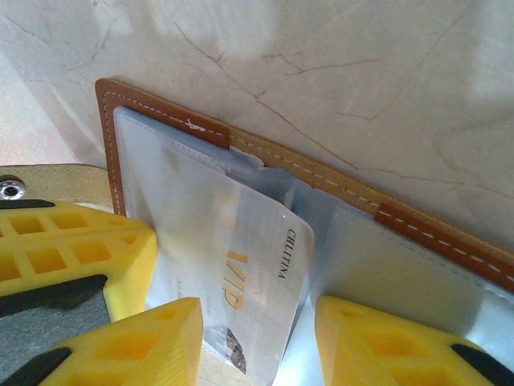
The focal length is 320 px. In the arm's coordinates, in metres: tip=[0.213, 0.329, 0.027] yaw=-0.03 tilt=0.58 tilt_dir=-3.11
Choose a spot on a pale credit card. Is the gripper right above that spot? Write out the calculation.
Pale credit card: at (265, 273)
Spot straight below the gripper: (268, 300)
Error right in the image ≈ -0.001 m
Error up in the image ≈ 0.011 m
Image right, in the arm's axes = (cos(yaw), sin(yaw)) = (cos(-0.03), sin(-0.03)) = (1.000, -0.030)
Image up, in the arm's axes = (-sin(yaw), cos(yaw)) = (0.030, 1.000)
Move = error right × image right + error up × image up = -0.001 × (1.000, -0.030) + 0.011 × (0.030, 1.000) = (-0.001, 0.011) m
Target = tip + move = (0.213, 0.329) + (-0.001, 0.011) = (0.212, 0.340) m
Length of the move = √((-0.001)² + 0.011²) = 0.011 m
Lined up (within 0.02 m)? 0.011 < 0.02, so yes
